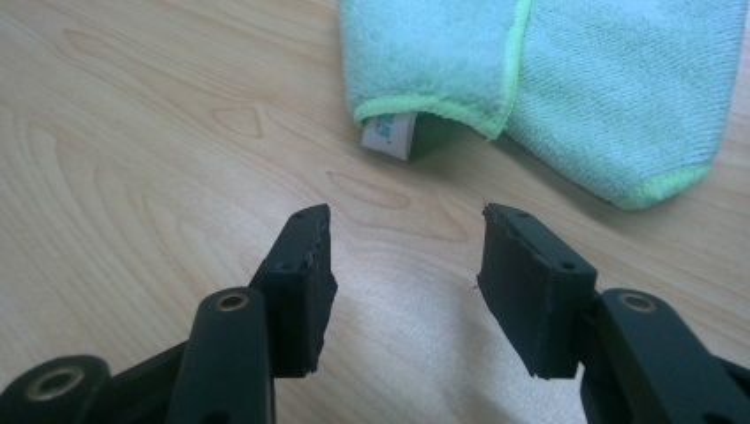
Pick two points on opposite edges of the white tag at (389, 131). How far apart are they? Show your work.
Physical size ≈ 2.1 cm
Edge pixels: (362, 127), (413, 136)
Apparent size = √((413 − 362)² + (136 − 127)²) = 52 px
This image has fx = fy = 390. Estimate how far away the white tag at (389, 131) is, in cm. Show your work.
Distance from the camera = focal length × physical size ÷ apparent size = 390 × 2.1 ÷ 52 = 15.8 cm
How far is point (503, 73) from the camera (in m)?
0.132
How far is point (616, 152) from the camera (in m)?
0.131
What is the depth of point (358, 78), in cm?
14.4
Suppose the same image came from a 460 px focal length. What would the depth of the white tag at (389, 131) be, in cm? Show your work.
Distance from the camera = focal length × physical size ÷ apparent size = 460 × 2.1 ÷ 52 = 18.6 cm
